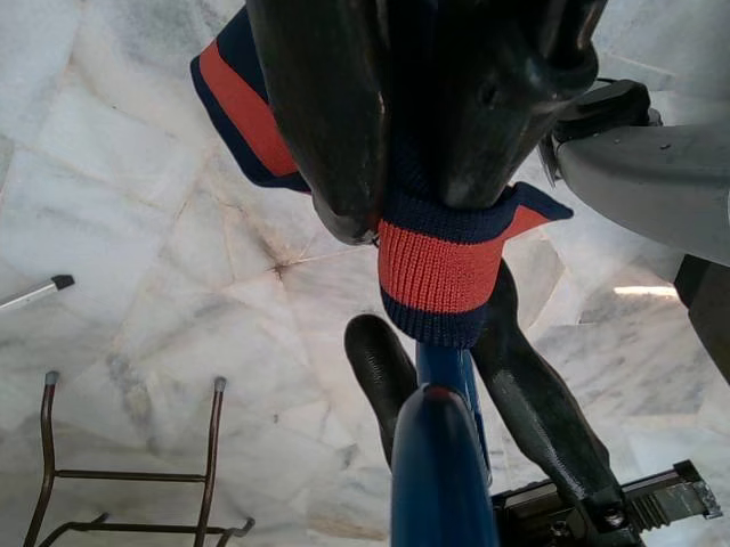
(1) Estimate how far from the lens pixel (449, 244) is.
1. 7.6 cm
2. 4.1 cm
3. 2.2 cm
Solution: 1. 7.6 cm
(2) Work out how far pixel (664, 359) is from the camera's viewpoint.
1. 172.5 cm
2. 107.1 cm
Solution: 2. 107.1 cm
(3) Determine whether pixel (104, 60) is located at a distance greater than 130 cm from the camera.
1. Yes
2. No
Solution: 2. No
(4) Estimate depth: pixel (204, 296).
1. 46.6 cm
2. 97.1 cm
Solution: 2. 97.1 cm
